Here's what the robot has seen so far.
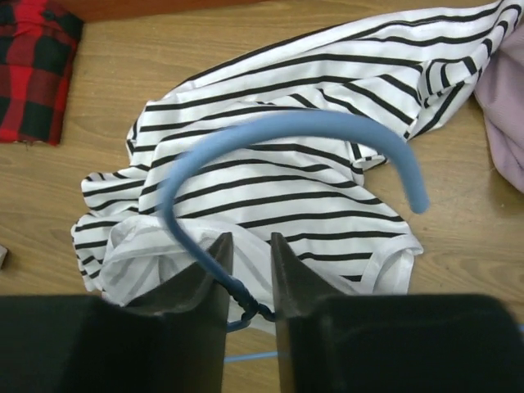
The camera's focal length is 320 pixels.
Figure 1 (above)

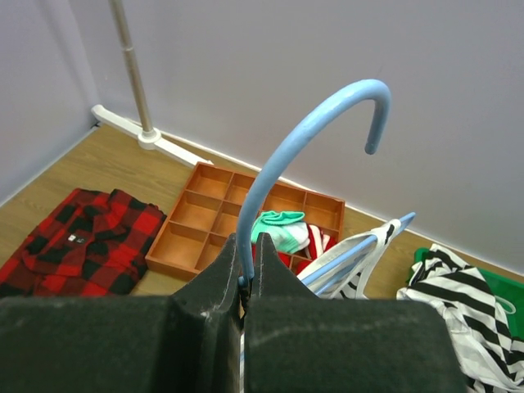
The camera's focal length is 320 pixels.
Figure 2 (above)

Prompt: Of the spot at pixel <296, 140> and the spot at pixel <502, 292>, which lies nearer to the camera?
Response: The spot at pixel <296, 140>.

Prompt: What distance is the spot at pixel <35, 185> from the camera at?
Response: 69.5 centimeters.

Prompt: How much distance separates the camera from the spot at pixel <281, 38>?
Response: 56.8 centimeters.

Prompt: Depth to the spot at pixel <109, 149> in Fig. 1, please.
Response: 36.3 centimeters.

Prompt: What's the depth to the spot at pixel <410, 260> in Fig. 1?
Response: 25.7 centimeters.

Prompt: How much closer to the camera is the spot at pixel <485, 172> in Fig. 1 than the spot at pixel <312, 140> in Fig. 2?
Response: 44.2 centimeters.

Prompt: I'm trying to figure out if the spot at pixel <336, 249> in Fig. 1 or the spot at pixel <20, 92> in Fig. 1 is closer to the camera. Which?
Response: The spot at pixel <336, 249> in Fig. 1.

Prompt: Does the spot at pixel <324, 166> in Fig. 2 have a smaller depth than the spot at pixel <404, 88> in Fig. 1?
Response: No.

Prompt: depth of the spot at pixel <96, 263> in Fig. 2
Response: 57.2 centimeters.

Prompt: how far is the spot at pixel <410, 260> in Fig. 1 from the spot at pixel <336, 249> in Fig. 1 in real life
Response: 5.9 centimeters.

